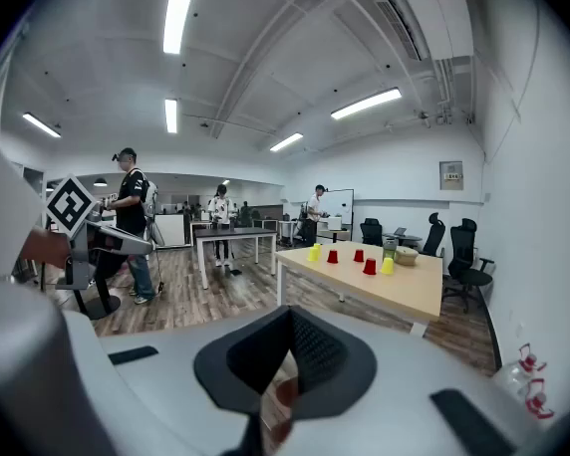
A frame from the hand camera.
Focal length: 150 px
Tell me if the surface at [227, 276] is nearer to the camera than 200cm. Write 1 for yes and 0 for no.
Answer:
0
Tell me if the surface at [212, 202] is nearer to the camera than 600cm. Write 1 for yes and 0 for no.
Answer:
1
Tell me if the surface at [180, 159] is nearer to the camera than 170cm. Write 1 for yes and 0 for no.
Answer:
0
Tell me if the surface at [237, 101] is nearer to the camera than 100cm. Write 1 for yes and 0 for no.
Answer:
0
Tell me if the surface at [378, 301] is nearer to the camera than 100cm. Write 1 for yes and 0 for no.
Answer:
1
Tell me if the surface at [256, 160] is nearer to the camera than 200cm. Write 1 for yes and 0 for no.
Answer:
0
